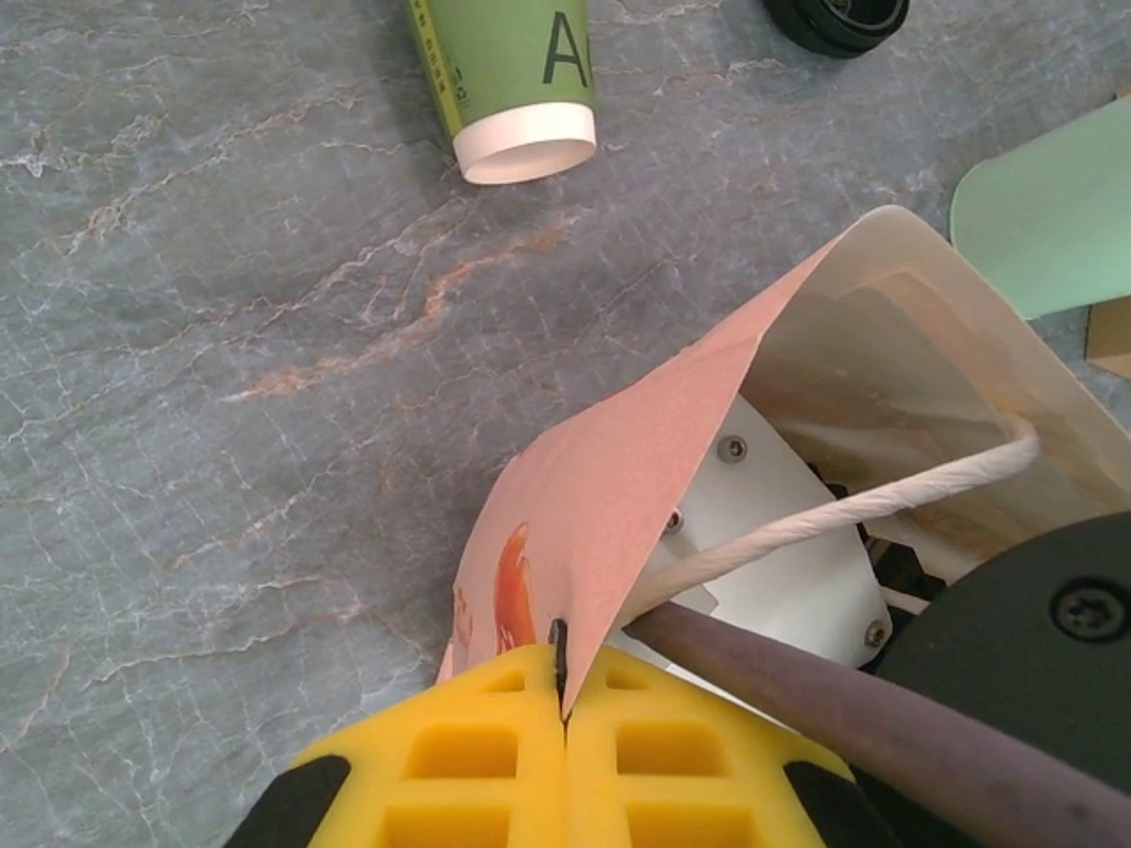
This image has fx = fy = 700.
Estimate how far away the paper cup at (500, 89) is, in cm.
29.1
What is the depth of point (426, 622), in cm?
30.7
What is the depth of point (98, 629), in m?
0.265
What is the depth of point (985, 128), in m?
0.449
